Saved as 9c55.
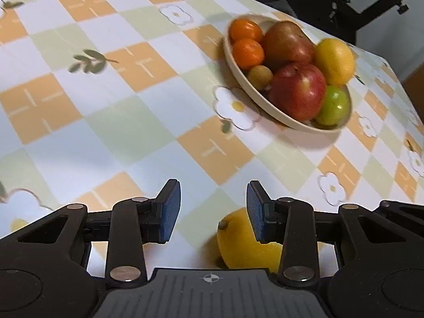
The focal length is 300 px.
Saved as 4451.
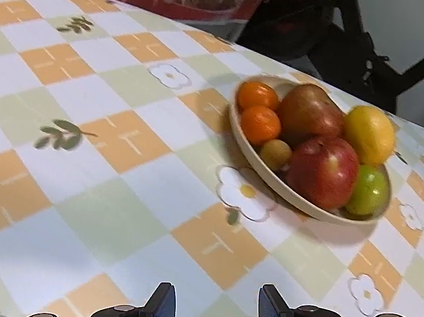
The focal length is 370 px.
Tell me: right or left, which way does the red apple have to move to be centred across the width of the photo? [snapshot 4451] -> Left
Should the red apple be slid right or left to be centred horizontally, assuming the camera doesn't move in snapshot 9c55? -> Left
